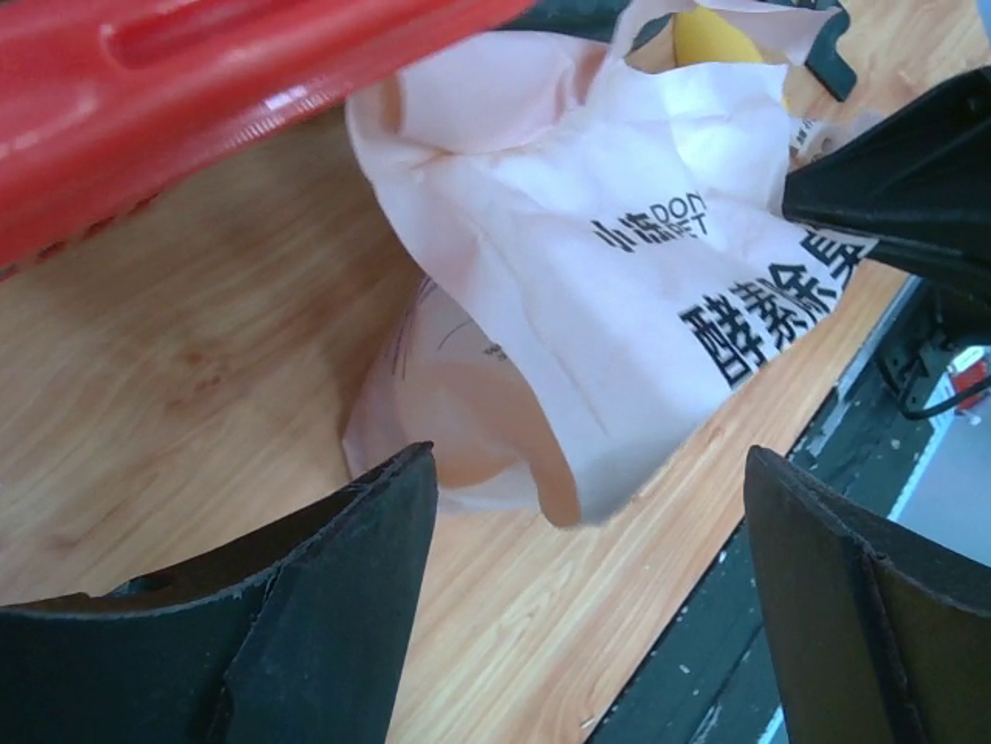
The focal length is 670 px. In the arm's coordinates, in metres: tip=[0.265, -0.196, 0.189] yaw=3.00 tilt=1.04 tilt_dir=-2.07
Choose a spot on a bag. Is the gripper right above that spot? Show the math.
Bag: at (575, 174)
Going straight down, the gripper lands at: (588, 456)
Error right in the picture ≈ 0.007 m
Error up in the picture ≈ 0.072 m
Picture right, in the arm's axes = (cos(yaw), sin(yaw)) = (cos(3.00), sin(3.00)) = (-0.990, 0.141)
Picture up, in the arm's axes = (-sin(yaw), cos(yaw)) = (-0.141, -0.990)
Move = error right × picture right + error up × picture up = 0.007 × (-0.990, 0.141) + 0.072 × (-0.141, -0.990) = (-0.017, -0.070) m
Target = tip + move = (0.265, -0.196) + (-0.017, -0.070) = (0.248, -0.266) m
Distance to move = √((-0.017)² + (-0.070)²) = 0.072 m
Lined up (within 0.02 m)? 0.072 ≥ 0.02, so no
